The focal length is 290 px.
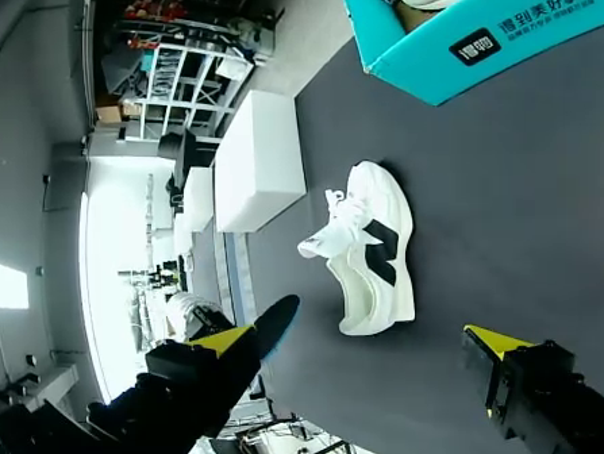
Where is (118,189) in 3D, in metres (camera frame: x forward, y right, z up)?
(4.097, -3.192, 0.608)

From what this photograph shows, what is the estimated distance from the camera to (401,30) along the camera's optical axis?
0.413m

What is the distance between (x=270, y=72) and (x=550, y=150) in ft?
10.661

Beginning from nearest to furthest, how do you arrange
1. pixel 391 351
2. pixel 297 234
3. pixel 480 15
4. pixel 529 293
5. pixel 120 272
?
1. pixel 480 15
2. pixel 529 293
3. pixel 391 351
4. pixel 297 234
5. pixel 120 272

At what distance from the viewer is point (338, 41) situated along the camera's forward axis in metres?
1.860

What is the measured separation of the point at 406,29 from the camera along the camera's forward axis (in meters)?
0.414

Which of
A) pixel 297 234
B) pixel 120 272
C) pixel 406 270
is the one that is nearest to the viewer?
pixel 406 270

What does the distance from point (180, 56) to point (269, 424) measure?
3.939 m

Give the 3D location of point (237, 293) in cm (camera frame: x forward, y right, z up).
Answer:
(127.3, -30.8, -30.5)

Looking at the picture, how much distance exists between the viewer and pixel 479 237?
1.094 feet

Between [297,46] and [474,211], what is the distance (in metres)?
2.757

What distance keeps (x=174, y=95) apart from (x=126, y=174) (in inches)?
62.48

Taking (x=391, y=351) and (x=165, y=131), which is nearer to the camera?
(x=391, y=351)

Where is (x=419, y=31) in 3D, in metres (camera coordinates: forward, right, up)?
(0.236, 0.116, 0.215)

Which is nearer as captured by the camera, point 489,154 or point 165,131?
point 489,154

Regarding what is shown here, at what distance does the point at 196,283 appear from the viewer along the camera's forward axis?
2.289m

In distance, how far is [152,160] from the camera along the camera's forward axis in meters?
4.432

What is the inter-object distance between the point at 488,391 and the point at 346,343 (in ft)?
1.838

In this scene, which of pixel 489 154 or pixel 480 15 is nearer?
pixel 480 15

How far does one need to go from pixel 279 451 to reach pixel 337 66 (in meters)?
4.434

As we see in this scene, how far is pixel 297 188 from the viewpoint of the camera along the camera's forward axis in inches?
27.70

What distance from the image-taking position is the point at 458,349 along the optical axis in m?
0.354

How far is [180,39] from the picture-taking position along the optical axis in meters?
2.583
